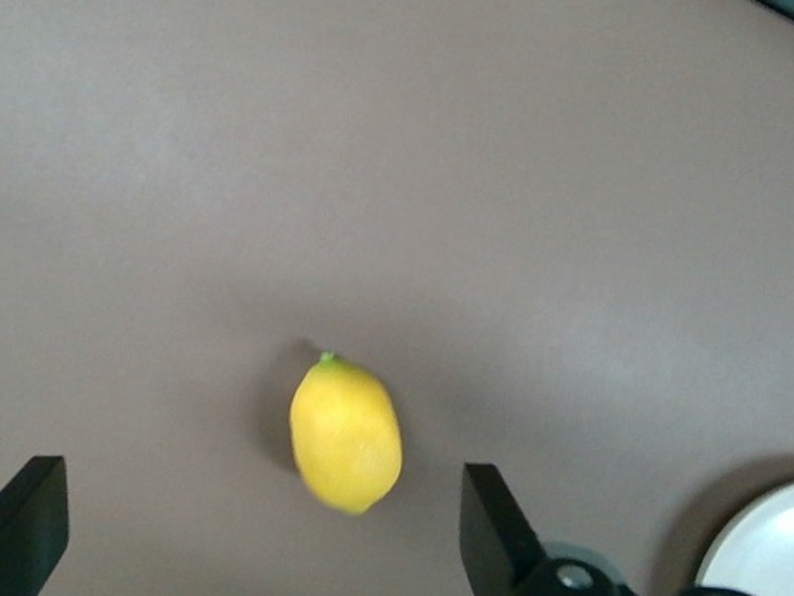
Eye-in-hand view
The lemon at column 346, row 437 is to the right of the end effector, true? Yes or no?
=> Yes.
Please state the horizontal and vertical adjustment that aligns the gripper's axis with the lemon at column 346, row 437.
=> 1.2 inches right, 2.5 inches down.
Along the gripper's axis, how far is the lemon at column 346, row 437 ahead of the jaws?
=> 8.0 inches.
